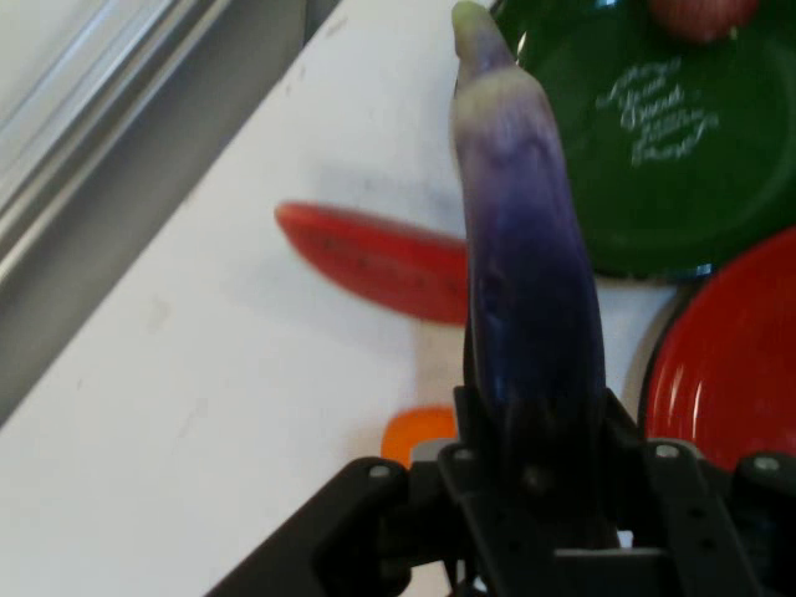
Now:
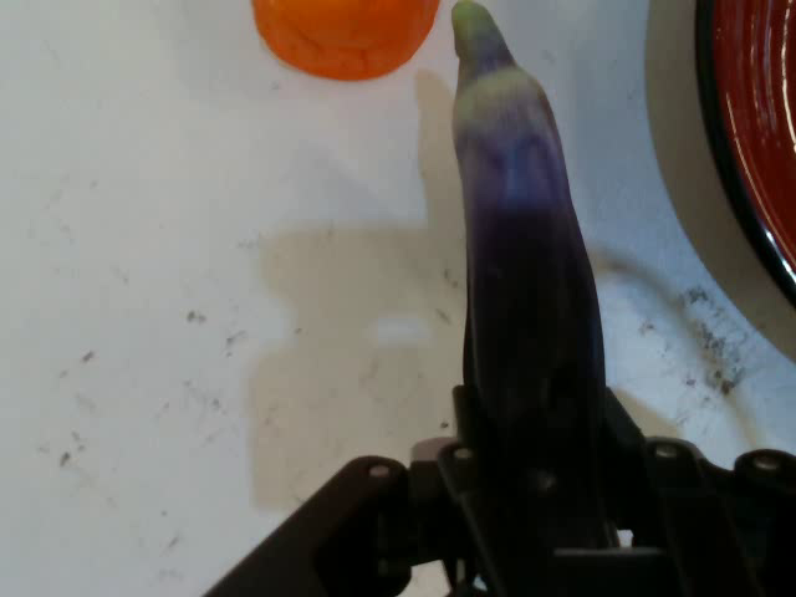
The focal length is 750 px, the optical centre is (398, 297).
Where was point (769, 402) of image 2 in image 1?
out of view
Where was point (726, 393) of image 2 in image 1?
out of view
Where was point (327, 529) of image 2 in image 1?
on the gripper
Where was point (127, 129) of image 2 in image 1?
hidden
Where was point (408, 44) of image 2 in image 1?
hidden
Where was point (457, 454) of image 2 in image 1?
on the gripper
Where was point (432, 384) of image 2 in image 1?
out of view
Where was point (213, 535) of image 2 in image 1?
out of view
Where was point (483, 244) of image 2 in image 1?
moved
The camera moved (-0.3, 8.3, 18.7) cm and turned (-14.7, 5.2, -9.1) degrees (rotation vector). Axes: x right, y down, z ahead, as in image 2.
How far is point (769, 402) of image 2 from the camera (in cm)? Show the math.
Match in image 1: out of view, so can't triangulate
Depth ≈ 23.7 cm
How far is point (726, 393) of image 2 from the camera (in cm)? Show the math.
Match in image 1: out of view, so can't triangulate
Depth ≈ 23.9 cm
